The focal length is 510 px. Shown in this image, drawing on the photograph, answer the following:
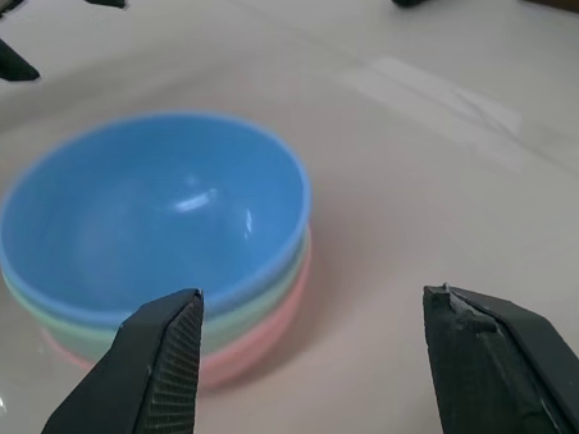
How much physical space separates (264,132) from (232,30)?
1.047ft

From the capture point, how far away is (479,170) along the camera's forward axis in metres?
0.340

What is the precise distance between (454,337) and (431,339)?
1.7cm

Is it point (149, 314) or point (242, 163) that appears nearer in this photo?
point (149, 314)

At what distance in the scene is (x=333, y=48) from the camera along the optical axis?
1.593ft

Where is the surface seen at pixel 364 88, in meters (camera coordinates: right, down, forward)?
(0.062, -0.105, 0.428)

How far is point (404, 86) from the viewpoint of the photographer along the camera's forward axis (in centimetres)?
42.6

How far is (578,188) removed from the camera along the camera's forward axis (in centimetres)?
32.1

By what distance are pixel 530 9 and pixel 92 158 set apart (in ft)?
1.463

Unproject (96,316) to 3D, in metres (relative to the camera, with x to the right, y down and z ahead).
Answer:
(-0.072, 0.037, 0.184)

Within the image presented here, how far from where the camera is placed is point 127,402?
2.42 inches

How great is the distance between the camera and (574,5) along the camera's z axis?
0.487 meters

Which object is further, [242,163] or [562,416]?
[242,163]

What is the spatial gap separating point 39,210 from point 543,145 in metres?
0.319

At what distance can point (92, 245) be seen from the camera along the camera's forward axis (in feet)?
0.835

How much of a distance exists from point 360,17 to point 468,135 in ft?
0.728

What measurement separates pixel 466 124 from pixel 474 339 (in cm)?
33.0

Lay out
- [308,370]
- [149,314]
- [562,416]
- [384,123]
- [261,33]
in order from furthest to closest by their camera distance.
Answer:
[261,33] > [384,123] > [308,370] > [149,314] > [562,416]

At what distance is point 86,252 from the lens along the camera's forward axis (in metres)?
0.250

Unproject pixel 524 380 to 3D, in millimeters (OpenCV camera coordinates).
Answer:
(31, 21, 65)

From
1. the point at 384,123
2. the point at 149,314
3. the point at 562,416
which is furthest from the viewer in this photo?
the point at 384,123

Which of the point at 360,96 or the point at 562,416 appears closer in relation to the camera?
the point at 562,416

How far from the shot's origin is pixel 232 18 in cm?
55.3
